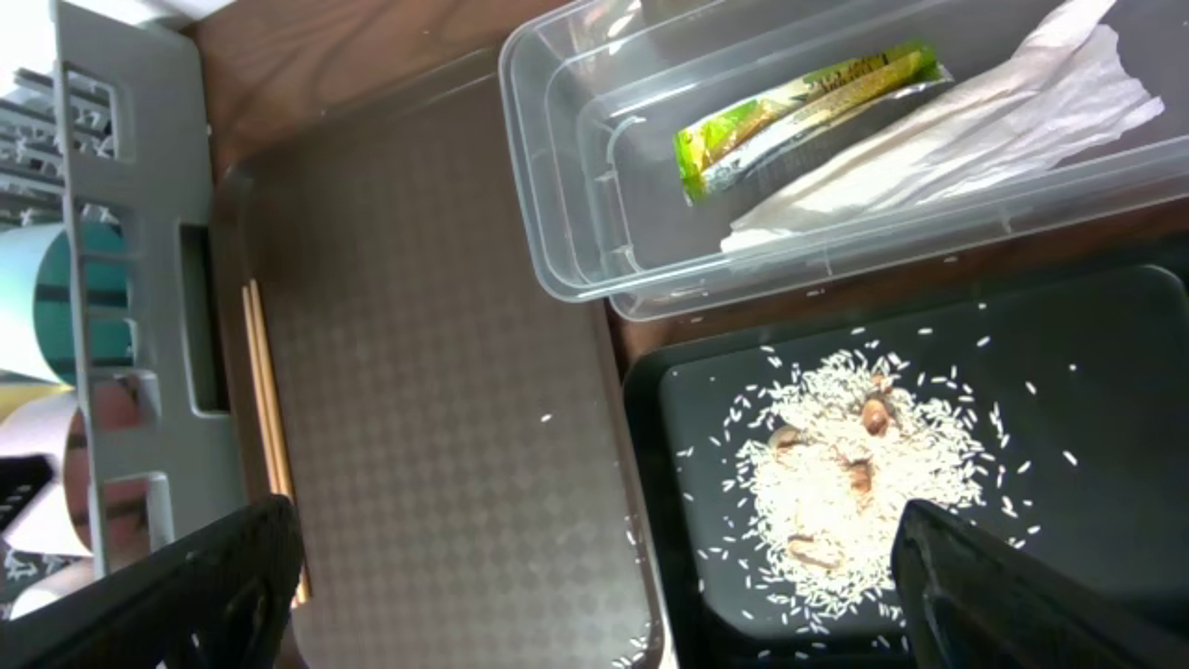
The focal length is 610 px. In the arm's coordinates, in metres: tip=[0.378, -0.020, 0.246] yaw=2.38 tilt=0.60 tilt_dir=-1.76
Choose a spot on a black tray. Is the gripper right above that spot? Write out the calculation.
Black tray: at (1097, 314)
Spot straight below the gripper: (747, 424)
Error right in the picture ≈ 0.158 m
Error up in the picture ≈ 0.057 m
Picture right, in the arm's axes = (cos(yaw), sin(yaw)) = (cos(2.38), sin(2.38)) = (-0.724, 0.690)
Picture up, in the arm's axes = (-sin(yaw), cos(yaw)) = (-0.690, -0.724)
Move = error right * picture right + error up * picture up = 0.158 * (-0.724, 0.690) + 0.057 * (-0.690, -0.724) = (-0.154, 0.068) m
Goal = tip + move = (0.378, -0.020) + (-0.154, 0.068) = (0.224, 0.048) m
Distance to move = sqrt((-0.154)^2 + 0.068^2) = 0.168 m
Lined up (within 0.02 m)? 0.168 >= 0.02, so no
